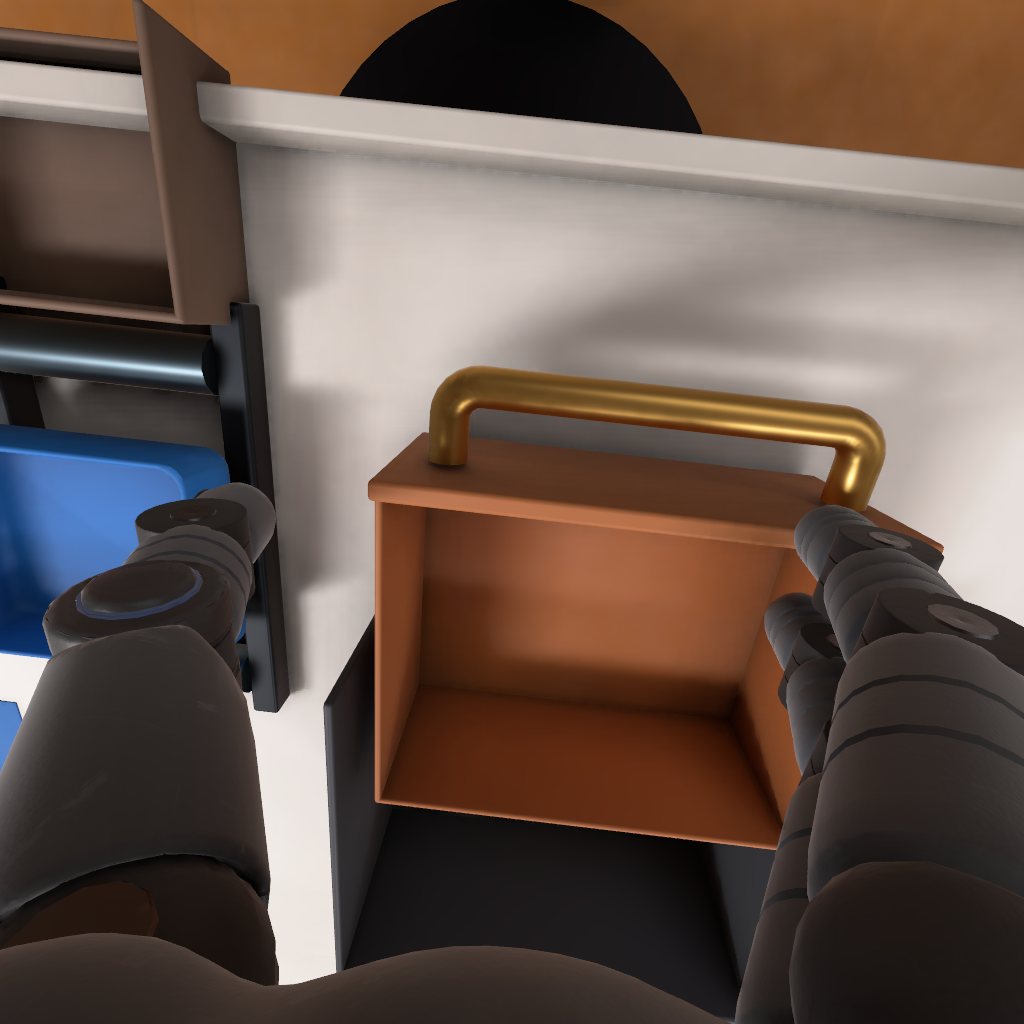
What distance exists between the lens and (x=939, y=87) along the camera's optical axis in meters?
0.854

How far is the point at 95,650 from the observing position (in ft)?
0.236

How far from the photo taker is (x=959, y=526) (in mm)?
258

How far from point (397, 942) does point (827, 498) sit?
326mm

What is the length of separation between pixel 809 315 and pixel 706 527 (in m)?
0.134

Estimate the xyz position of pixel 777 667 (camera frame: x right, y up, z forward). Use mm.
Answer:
(138, -81, 251)

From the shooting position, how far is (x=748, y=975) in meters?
0.065

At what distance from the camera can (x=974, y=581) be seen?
0.269m

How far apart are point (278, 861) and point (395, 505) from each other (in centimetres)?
36.6

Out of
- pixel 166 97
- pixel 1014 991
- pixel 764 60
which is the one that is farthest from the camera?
pixel 764 60

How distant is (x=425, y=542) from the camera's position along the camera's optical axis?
265mm

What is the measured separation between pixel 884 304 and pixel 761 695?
0.665ft

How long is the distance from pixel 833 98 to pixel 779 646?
1.174 meters

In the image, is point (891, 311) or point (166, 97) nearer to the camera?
point (166, 97)

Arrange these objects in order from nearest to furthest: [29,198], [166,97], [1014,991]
1. [1014,991]
2. [166,97]
3. [29,198]

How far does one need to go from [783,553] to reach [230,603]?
25.7 centimetres

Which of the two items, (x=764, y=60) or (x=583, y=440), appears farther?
(x=764, y=60)

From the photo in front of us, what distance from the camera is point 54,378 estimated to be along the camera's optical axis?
25.4 cm

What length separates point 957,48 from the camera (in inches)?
32.83

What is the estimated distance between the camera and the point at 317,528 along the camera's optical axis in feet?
0.910

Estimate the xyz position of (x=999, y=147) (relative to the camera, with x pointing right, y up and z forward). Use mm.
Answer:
(887, 663, 880)

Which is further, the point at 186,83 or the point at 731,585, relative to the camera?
the point at 731,585

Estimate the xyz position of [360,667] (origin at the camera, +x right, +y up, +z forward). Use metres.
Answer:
(-0.072, -0.074, 0.229)
